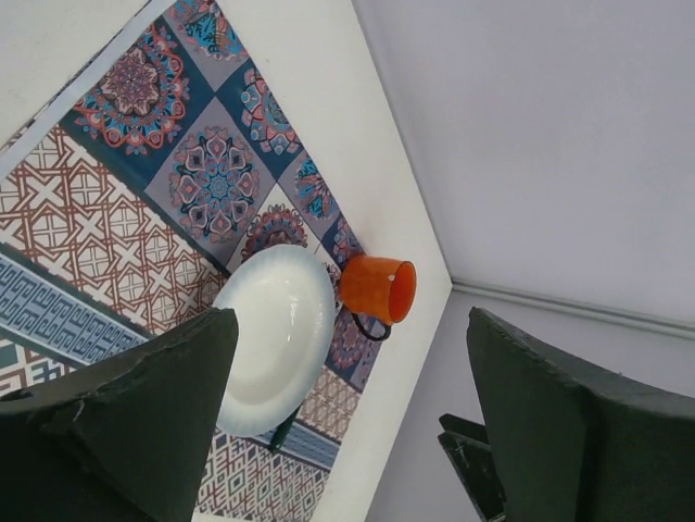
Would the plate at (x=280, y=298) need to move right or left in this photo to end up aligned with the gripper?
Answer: right
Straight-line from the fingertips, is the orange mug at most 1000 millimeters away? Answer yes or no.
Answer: yes
